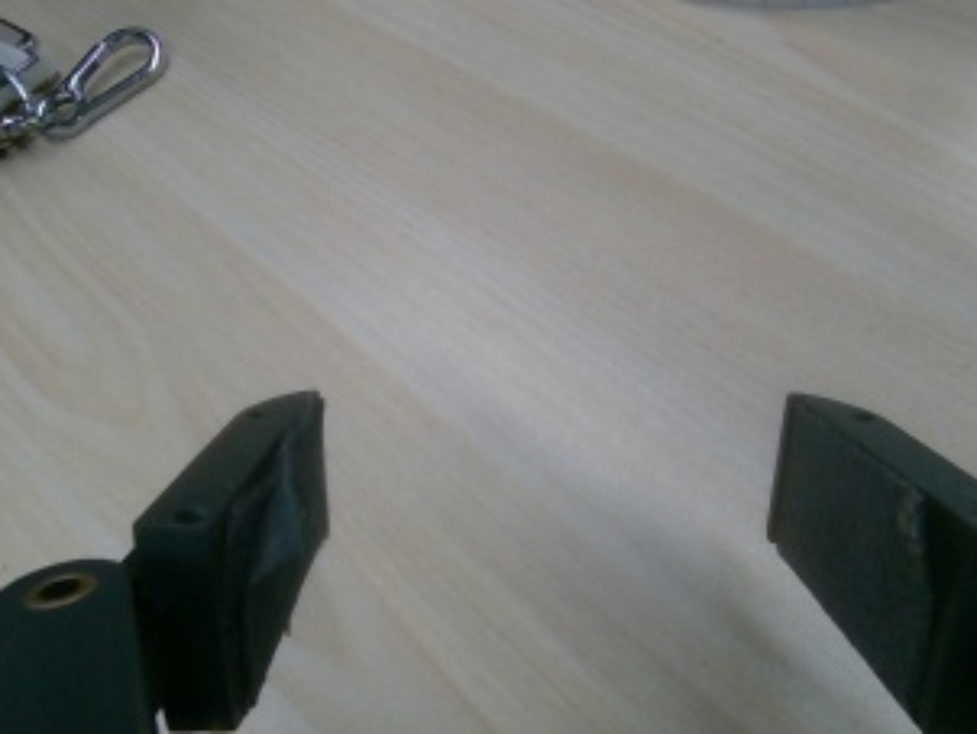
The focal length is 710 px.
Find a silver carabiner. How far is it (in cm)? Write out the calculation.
Position in the image: (69, 111)
Edge pixels: (39, 122), (158, 38)
Apparent span = sqrt((158 - 39)^2 + (122 - 38)^2) = 146 px
Physical span: about 4.5 cm
Distance from the camera = focal length * physical span / apparent span = 710 * 4.5 / 146 = 21.9 cm
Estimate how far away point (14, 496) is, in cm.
16.2
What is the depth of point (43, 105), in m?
0.215
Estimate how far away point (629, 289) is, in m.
0.159
